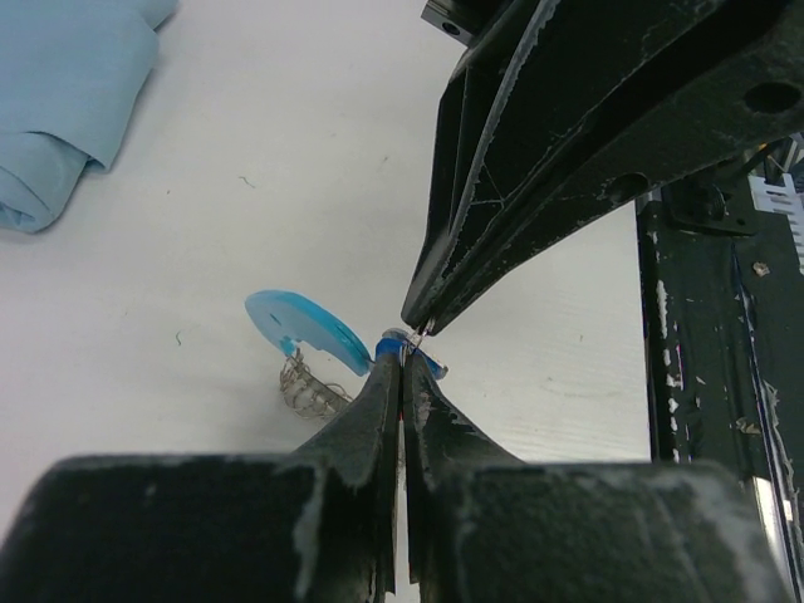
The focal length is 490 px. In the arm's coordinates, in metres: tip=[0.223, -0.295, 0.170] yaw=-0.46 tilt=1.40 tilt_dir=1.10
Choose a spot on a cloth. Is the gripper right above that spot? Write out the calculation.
Cloth: pixel (77, 57)
Going straight down, the gripper lands at: (396, 467)
Error right in the picture ≈ -0.244 m
Error up in the picture ≈ 0.289 m
Picture right, in the arm's axes = (cos(yaw), sin(yaw)) = (cos(-0.46), sin(-0.46)) = (0.896, -0.444)
Picture up, in the arm's axes = (-sin(yaw), cos(yaw)) = (0.444, 0.896)
Move = error right * picture right + error up * picture up = -0.244 * (0.896, -0.444) + 0.289 * (0.444, 0.896) = (-0.090, 0.367) m
Goal = tip + move = (0.223, -0.295) + (-0.090, 0.367) = (0.133, 0.072) m
Distance to move = sqrt((-0.090)^2 + 0.367^2) = 0.378 m
Lined up (within 0.02 m)? 0.378 >= 0.02, so no
